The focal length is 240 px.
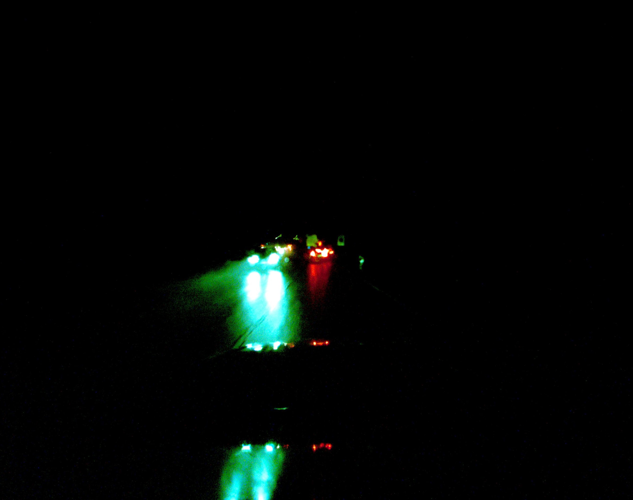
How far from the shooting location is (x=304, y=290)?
850cm

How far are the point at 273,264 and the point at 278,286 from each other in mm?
10733

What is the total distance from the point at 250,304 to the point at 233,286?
3823mm

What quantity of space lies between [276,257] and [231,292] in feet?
38.5

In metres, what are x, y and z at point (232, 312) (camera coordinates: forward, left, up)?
(5.87, 2.20, -1.57)

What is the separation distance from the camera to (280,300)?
7.14 m

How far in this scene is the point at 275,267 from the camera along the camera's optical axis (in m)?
20.1

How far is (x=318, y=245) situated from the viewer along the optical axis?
237 feet

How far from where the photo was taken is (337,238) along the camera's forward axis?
119 feet

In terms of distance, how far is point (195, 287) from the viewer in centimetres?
1003

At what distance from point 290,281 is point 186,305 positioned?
205 inches

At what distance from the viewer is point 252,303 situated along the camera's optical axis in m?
6.75

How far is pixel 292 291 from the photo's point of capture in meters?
8.58

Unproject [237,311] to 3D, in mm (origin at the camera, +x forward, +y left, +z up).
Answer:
(6053, 2139, -1583)

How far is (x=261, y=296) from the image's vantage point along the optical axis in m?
7.76

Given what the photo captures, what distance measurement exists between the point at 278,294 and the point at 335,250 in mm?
28379

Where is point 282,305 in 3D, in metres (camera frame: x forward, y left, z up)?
(6.50, 1.04, -1.54)
